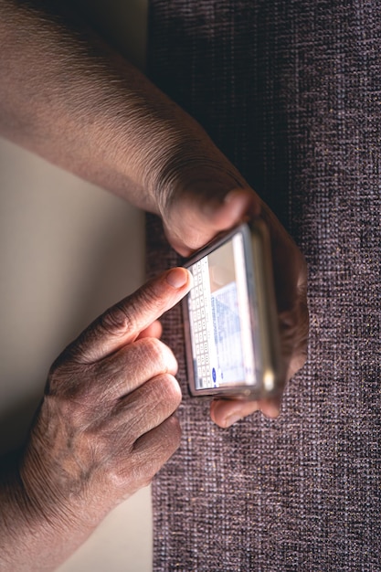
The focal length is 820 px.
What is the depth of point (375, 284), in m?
0.823
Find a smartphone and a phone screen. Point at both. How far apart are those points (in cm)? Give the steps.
Smartphone: pixel (232, 318), depth ≈ 67.1 cm
Phone screen: pixel (221, 318), depth ≈ 70.5 cm
Gap in the image plane ≈ 0.8 cm
Depth gap = 70.5 - 67.1 = 3.4 cm
Distance = √(gap in the image plane² + depth gap²) = √(0.8² + 3.4²) = 3.5 cm
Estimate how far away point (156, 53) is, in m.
0.886
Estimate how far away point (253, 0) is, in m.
0.863
